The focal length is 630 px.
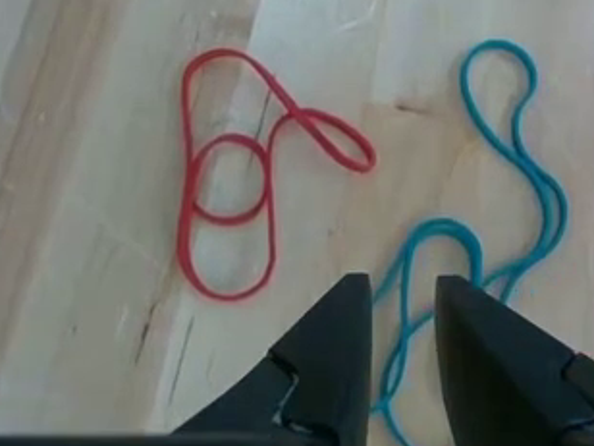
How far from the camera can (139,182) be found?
0.207 metres

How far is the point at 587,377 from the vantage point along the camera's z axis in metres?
0.068

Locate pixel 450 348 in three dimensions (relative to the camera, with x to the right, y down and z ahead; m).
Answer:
(0.024, 0.019, 0.096)

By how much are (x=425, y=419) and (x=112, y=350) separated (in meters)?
0.097

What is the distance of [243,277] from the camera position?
201 mm

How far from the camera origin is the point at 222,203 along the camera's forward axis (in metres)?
0.207

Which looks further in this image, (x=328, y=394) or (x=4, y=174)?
(x=4, y=174)

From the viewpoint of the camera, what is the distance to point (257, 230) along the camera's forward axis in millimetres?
206

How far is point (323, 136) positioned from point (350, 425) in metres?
0.155

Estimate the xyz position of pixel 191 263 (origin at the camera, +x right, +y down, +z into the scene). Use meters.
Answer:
(-0.032, 0.012, 0.201)

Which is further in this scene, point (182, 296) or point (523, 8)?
point (523, 8)

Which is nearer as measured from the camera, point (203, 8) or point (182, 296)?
point (182, 296)

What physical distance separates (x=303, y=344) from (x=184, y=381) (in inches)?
4.85

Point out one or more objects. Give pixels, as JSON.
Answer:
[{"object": "blue band", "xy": [556, 213]}, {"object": "red band", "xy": [234, 174]}]

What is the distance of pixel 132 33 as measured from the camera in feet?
0.724

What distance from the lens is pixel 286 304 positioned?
7.88 inches

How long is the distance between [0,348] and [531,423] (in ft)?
0.544

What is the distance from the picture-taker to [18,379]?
0.188 metres
